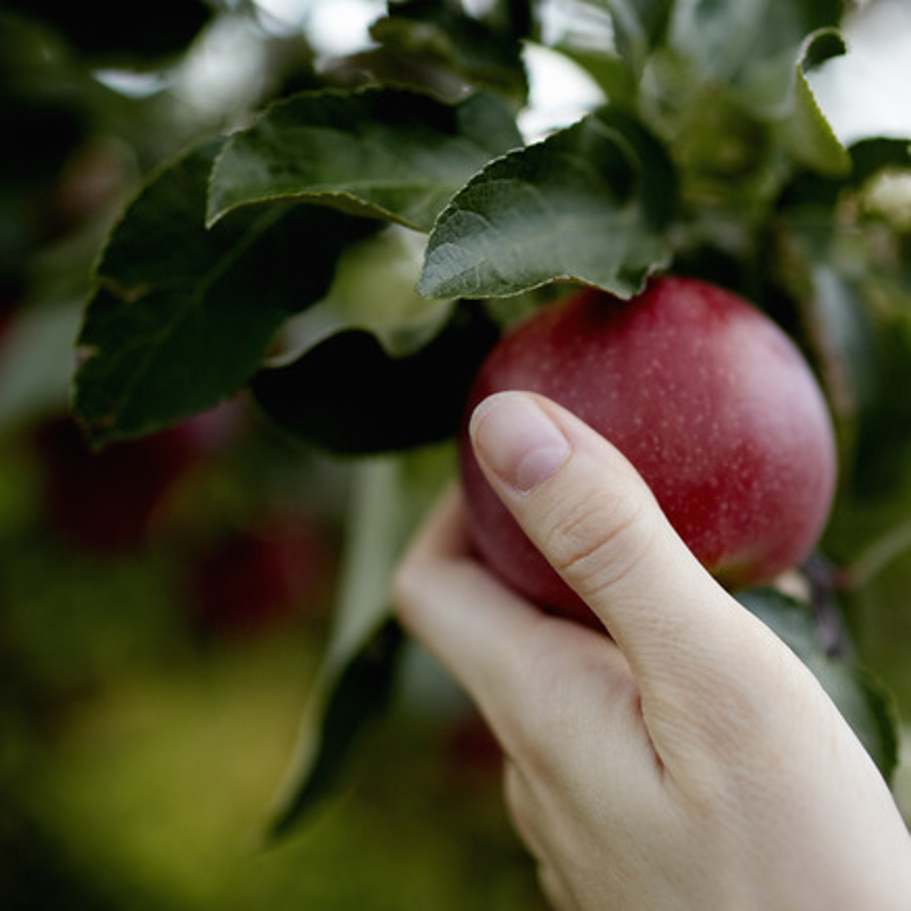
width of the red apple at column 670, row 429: 61mm
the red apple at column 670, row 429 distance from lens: 212mm
